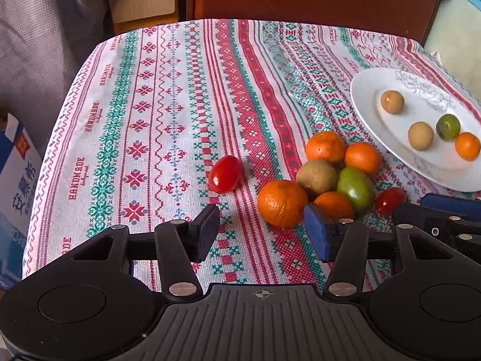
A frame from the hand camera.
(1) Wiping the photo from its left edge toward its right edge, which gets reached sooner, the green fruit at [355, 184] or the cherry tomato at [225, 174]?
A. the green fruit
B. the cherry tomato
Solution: B. the cherry tomato
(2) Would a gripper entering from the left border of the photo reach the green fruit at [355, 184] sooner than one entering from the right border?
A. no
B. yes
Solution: A. no
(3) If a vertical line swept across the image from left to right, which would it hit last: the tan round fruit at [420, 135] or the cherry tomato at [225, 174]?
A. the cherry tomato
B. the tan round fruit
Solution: B. the tan round fruit
